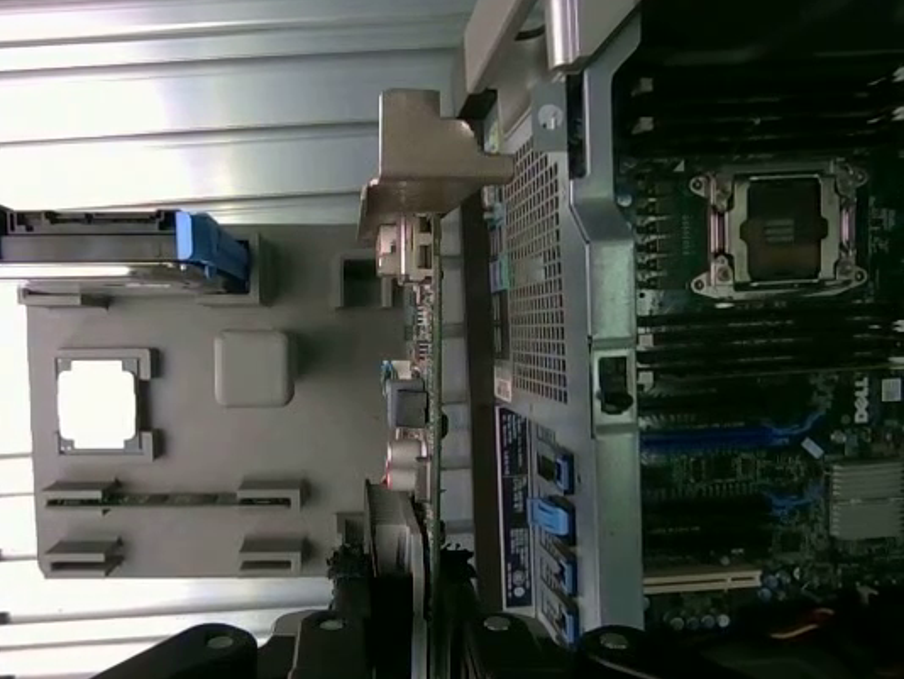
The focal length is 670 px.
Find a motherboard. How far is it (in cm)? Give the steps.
Position in the image: (762, 175)
Opposite edges: (760, 64), (769, 608)
Span in pixels = sqrt((769 - 760)**2 + (608 - 64)**2) = 544 px
Physical span ~ 31.0 cm
Depth = focal length * physical span / span in pixels = 670 * 31.0 / 544 = 38.2 cm
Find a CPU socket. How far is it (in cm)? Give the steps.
Position in the image: (781, 220)
Opposite edges: (707, 234), (856, 227)
Span in pixels = sqrt((856 - 707)**2 + (234 - 227)**2) = 149 px
Physical span ~ 8.6 cm
Depth = focal length * physical span / span in pixels = 670 * 8.6 / 149 = 38.7 cm
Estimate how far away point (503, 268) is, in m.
0.345
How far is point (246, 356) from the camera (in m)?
0.250
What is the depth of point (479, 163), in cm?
12.3
